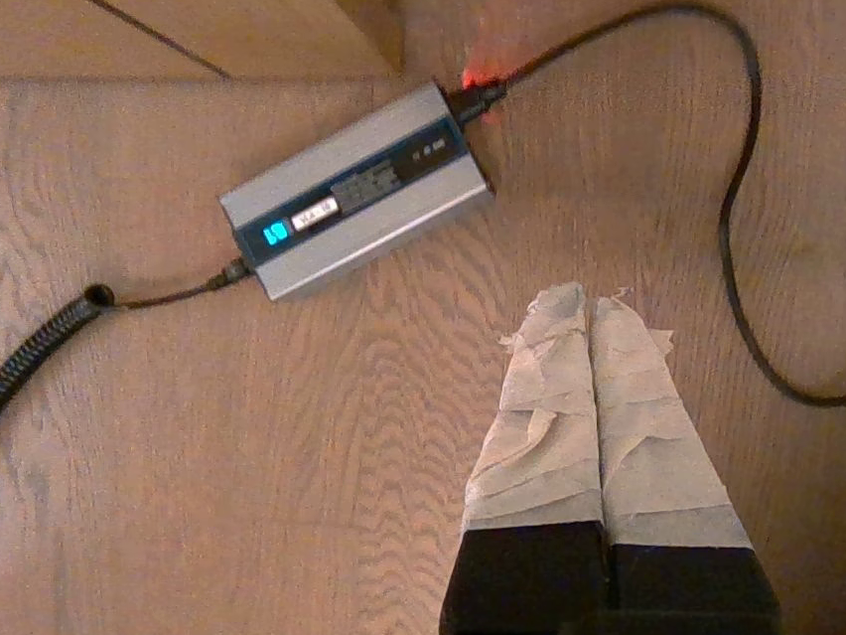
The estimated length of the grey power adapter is 220 millimeters.
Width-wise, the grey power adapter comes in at 110 millimeters.
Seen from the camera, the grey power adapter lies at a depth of 561 millimeters.
